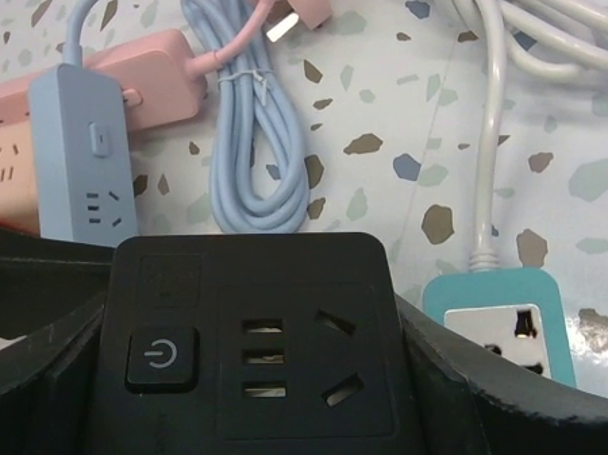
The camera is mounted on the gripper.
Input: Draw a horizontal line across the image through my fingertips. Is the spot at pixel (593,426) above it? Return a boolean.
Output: False
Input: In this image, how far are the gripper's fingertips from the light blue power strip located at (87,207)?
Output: roughly 0.137 meters
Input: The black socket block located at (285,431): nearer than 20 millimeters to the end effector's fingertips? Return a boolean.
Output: False
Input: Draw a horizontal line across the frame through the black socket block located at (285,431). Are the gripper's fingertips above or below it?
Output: Above
